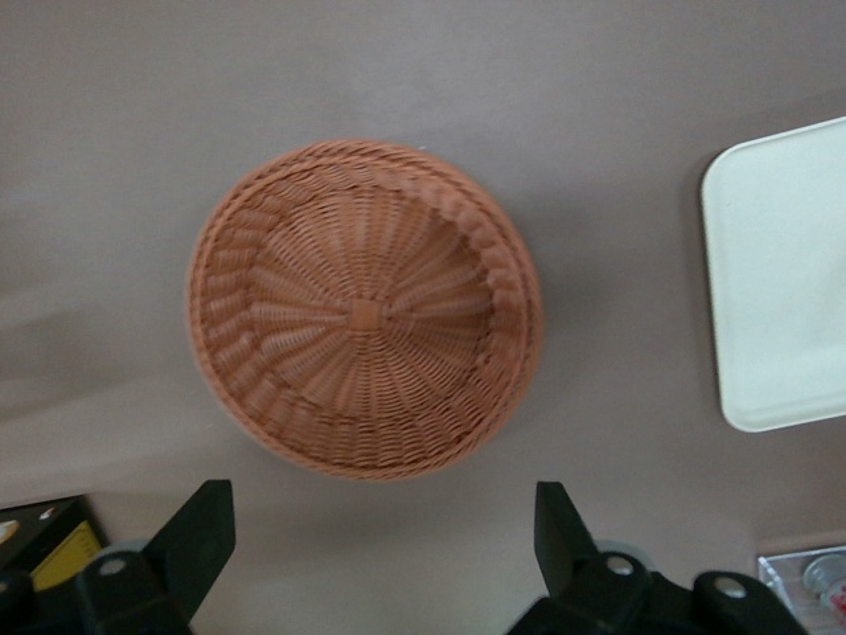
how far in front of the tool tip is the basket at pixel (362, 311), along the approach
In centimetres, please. 30.3
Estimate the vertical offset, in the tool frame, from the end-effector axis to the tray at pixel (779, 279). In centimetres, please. 4.4 up
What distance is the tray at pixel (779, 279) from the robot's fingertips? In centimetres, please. 43.5
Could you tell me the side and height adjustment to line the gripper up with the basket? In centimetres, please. 4.3 to the left, 1.4 up
